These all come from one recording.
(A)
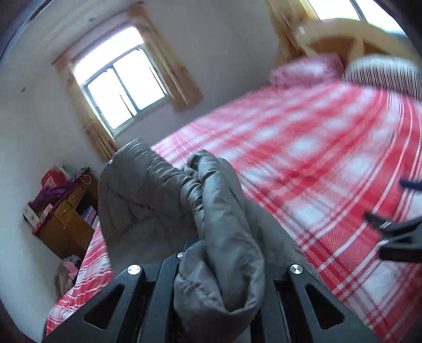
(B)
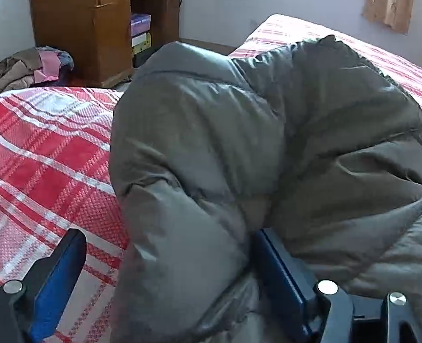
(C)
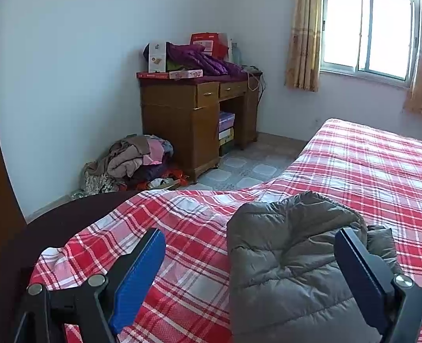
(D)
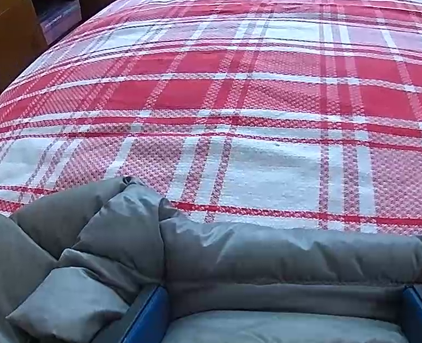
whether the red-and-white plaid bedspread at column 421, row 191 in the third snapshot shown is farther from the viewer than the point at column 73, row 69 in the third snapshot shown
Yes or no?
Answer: no
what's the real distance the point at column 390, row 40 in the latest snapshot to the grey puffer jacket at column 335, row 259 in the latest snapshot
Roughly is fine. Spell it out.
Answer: twenty-two centimetres
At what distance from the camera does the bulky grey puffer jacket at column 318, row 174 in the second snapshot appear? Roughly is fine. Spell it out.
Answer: eleven centimetres
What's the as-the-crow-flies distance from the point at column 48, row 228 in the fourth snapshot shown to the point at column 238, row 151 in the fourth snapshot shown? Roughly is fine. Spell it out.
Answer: nine centimetres
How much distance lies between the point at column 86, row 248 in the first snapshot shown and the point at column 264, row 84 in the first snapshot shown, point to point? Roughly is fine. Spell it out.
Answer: three hundred twelve centimetres
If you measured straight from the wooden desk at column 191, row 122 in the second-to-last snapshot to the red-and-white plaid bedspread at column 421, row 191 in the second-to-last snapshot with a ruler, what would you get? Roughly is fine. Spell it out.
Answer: one hundred forty-seven centimetres
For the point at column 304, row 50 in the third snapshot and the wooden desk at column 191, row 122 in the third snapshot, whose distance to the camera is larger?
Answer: the point at column 304, row 50 in the third snapshot
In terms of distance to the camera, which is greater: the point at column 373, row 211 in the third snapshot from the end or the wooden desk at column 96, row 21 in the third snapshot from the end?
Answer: the wooden desk at column 96, row 21 in the third snapshot from the end
